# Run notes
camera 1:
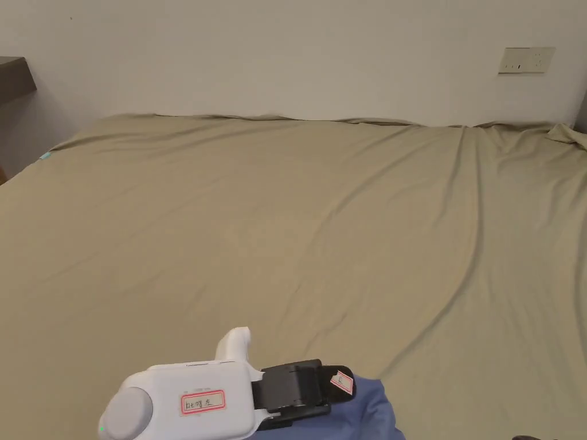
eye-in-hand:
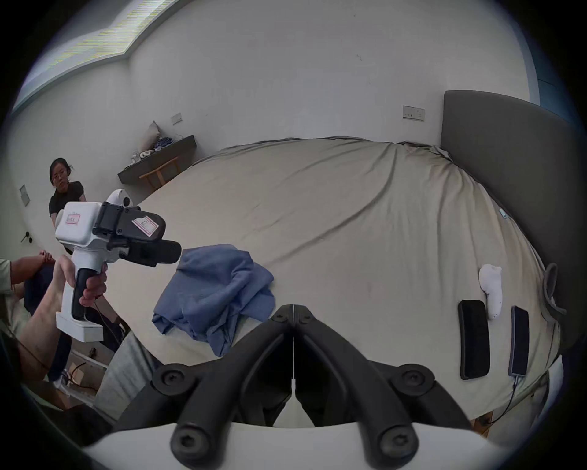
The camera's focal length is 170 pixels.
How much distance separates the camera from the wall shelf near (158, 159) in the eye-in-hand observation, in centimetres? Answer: roughly 113.0cm
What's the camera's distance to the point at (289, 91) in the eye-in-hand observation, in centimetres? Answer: roughly 102.9cm
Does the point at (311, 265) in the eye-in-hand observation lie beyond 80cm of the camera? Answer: no
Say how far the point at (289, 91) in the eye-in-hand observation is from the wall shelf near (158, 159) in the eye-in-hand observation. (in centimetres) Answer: roughly 122.6cm
